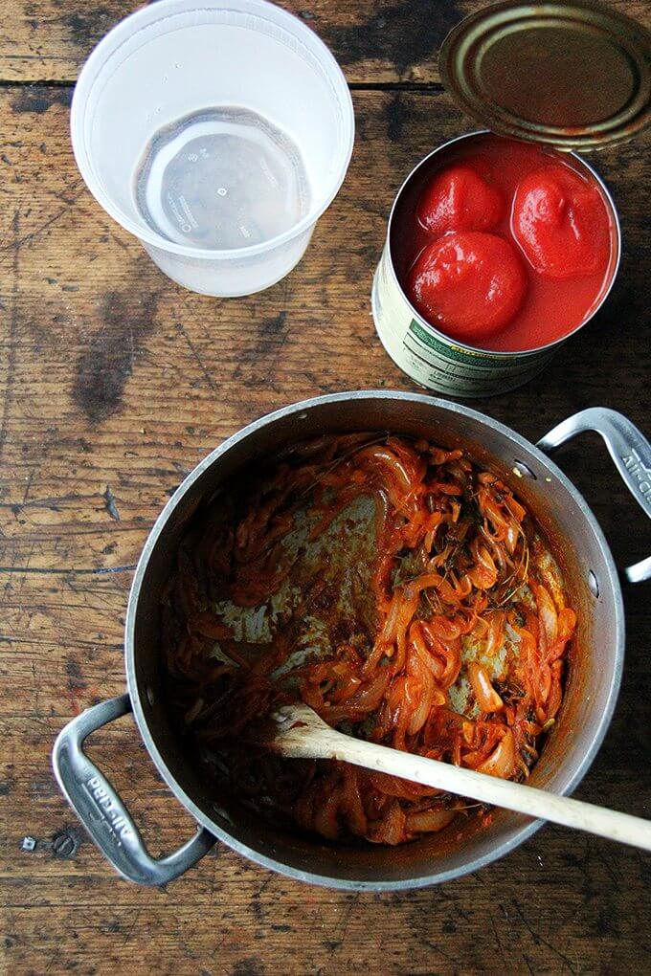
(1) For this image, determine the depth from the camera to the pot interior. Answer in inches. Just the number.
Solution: 24.5
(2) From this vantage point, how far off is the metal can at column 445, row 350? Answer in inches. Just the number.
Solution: 22.9
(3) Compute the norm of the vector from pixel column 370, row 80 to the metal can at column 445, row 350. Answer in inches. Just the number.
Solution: 6.8
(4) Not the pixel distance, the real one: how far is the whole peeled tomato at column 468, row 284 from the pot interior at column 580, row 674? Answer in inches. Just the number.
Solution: 7.6
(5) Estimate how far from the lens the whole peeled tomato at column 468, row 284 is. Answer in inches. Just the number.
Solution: 23.0
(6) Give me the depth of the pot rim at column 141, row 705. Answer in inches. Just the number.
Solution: 22.0
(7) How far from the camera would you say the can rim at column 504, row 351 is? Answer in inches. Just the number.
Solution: 22.9
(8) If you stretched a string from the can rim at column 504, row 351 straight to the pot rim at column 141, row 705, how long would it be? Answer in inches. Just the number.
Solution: 8.8
